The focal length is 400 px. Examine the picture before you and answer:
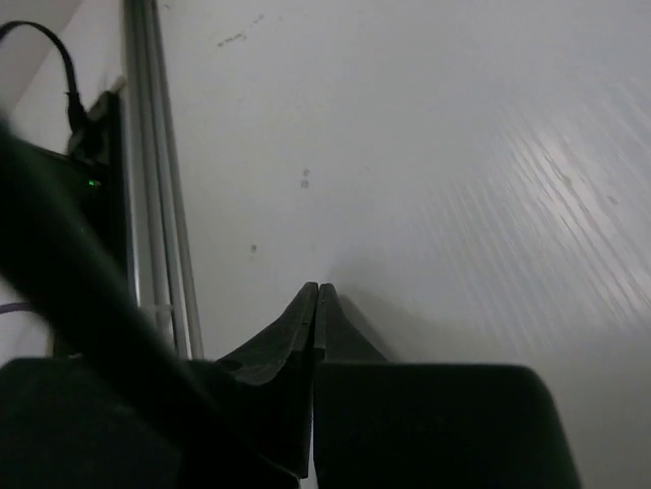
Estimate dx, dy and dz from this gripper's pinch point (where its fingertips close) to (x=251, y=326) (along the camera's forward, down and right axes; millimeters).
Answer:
(24, 18, -30)

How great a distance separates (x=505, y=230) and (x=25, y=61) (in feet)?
1.937

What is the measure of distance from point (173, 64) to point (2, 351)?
0.300 metres

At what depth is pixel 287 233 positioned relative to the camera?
17.3cm

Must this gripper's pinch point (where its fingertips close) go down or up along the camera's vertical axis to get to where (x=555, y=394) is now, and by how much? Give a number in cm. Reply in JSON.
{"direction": "down", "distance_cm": 2.0}

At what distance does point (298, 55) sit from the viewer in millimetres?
198

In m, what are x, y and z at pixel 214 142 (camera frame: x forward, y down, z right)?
(0.226, -0.056, -0.068)

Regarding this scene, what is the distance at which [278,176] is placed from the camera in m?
0.186

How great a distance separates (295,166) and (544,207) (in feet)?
0.346

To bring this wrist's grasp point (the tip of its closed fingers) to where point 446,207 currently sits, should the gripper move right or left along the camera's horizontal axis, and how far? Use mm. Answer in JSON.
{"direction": "right", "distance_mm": 43}

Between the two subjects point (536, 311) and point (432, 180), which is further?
point (432, 180)

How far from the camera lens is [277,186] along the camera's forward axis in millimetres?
185

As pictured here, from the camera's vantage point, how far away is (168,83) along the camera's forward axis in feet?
0.926

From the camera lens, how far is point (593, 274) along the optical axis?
0.103 meters

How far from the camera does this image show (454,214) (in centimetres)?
13.0

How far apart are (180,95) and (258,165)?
11.3 centimetres

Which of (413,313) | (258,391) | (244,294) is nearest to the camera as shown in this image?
(258,391)

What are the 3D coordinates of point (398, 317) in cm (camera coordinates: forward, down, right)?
(13.3, 2.5, 2.1)

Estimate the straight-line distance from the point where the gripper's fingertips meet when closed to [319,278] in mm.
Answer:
9

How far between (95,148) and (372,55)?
24.7 cm

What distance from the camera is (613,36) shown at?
113mm

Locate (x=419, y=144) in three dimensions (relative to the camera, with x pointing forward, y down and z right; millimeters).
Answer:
(144, -35, 31)

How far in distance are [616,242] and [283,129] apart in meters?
0.143

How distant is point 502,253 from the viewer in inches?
4.64

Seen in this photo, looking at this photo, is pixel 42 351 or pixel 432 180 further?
pixel 42 351

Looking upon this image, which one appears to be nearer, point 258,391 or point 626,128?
point 258,391

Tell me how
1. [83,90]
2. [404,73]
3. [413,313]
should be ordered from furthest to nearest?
[83,90] → [404,73] → [413,313]
